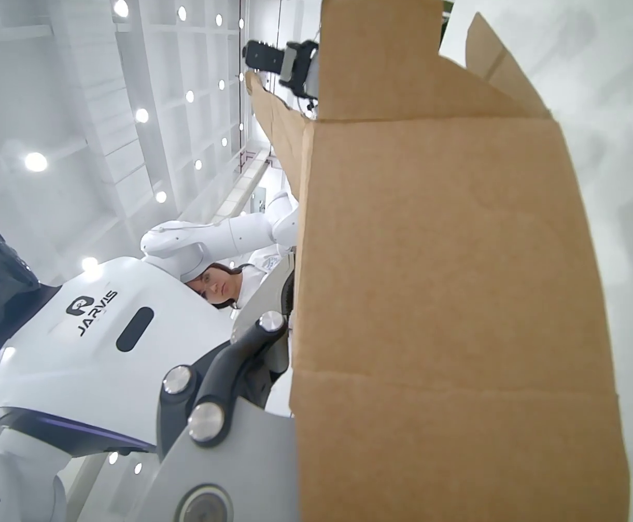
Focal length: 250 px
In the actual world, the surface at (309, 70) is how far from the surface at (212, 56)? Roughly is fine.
They're about 6904 millimetres apart.
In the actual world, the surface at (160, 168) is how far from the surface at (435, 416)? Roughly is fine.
They're about 5651 millimetres apart.
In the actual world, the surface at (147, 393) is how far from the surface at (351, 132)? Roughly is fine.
They're about 402 millimetres apart.
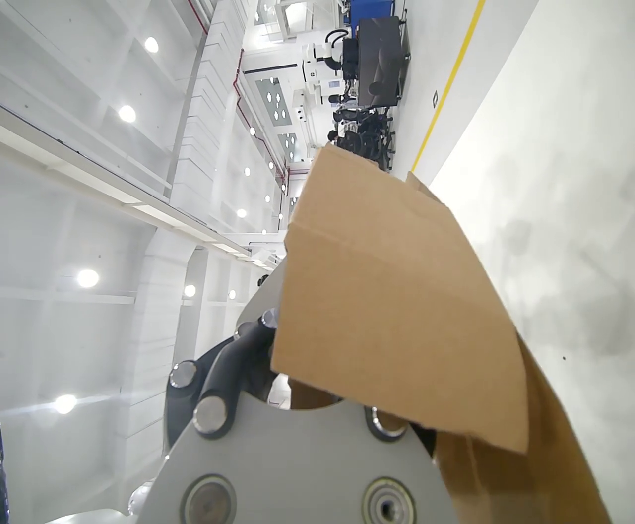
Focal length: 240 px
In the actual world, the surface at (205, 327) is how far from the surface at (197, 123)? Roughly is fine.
They're about 4240 millimetres apart.
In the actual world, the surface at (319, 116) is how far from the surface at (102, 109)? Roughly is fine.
They're about 4789 millimetres apart.
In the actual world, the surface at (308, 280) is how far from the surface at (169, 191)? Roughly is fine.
They're about 5395 millimetres apart.
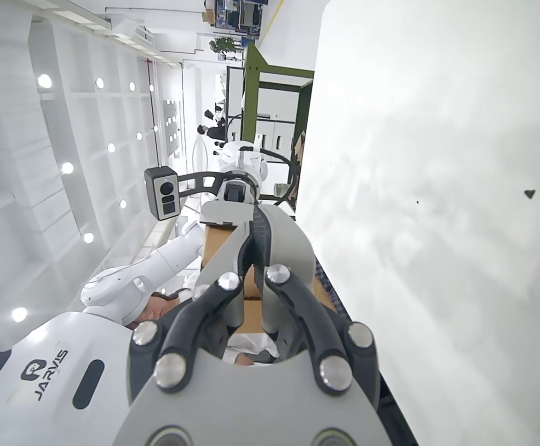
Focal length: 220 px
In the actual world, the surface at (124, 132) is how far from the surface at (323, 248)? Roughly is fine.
They're about 6586 millimetres apart.
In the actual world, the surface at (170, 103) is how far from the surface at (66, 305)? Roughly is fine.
They're about 5812 millimetres apart.
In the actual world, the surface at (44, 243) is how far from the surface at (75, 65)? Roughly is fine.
They're about 3424 millimetres apart.
